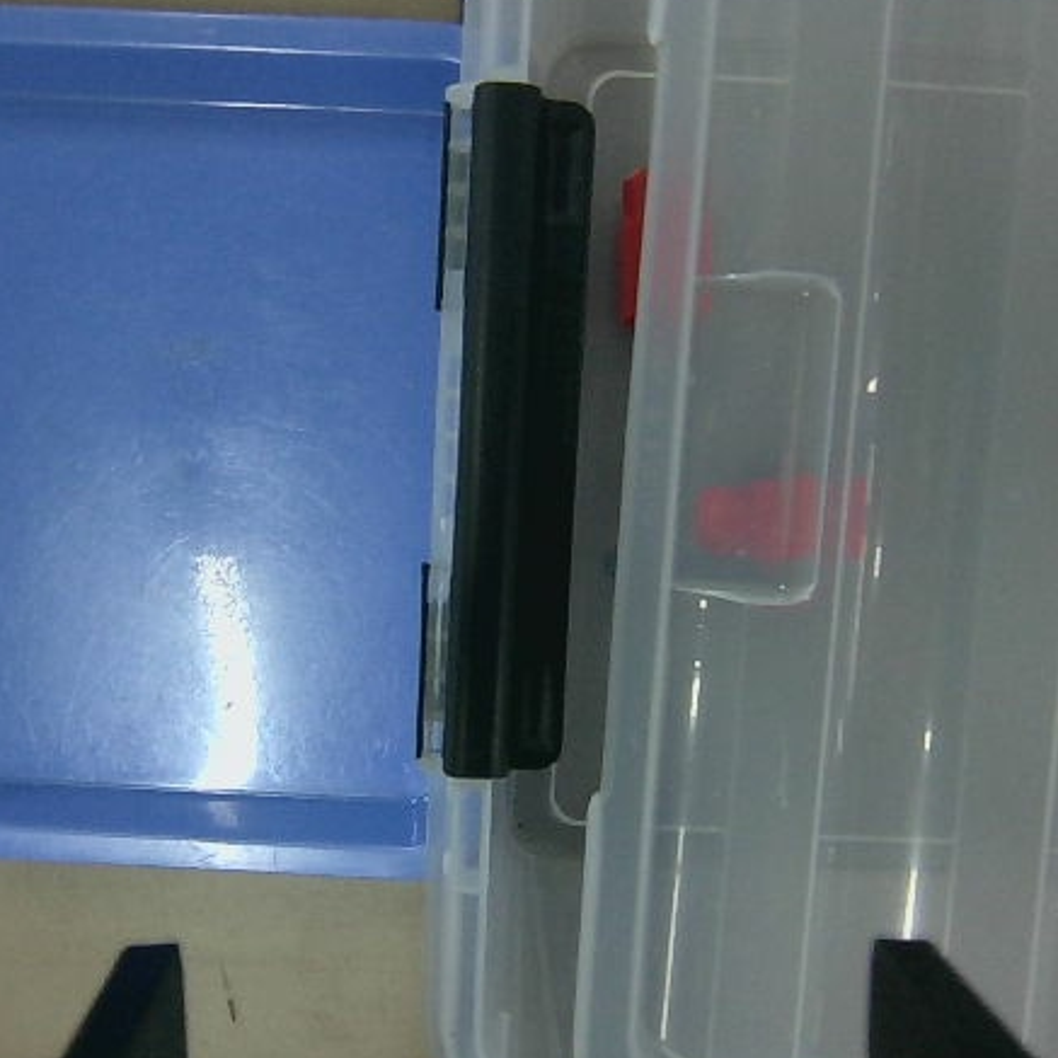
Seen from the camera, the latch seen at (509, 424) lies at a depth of 28.9 centimetres.
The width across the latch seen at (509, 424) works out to 3.2 centimetres.
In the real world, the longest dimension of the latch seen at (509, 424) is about 17.7 centimetres.
